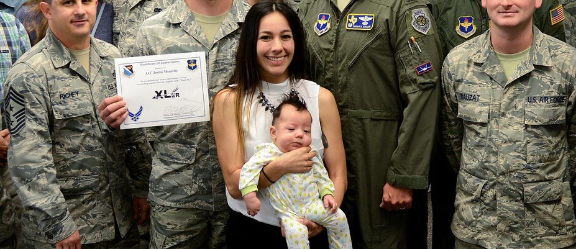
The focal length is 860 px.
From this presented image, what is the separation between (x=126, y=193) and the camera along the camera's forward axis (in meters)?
3.05

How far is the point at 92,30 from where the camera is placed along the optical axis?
146 inches

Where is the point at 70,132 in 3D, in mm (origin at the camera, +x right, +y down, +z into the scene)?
(-741, 28, 2874)

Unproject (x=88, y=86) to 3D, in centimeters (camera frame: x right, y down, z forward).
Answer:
(-68, -13, 289)

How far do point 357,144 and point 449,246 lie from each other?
1.08 metres

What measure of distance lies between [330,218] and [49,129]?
0.99 m

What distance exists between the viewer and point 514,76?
2813 millimetres

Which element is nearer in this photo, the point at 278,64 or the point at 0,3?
the point at 278,64

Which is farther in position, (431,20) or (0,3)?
(0,3)

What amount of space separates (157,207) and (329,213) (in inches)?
24.9

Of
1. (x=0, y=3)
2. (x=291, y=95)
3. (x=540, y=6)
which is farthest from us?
(x=0, y=3)

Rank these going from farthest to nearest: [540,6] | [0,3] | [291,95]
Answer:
[0,3], [540,6], [291,95]

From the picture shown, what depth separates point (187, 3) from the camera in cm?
299

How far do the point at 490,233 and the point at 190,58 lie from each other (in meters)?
1.13

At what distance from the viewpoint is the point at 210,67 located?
115 inches

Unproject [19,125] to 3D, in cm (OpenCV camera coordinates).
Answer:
(-89, 0, 277)

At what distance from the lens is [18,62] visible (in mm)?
2845

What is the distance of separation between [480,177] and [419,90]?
0.34 metres

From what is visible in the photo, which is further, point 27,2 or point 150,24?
point 27,2

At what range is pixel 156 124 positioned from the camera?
9.12ft

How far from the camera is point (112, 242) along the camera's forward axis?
118 inches

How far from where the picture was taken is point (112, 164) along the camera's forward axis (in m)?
2.98

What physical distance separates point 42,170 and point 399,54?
1.25 m
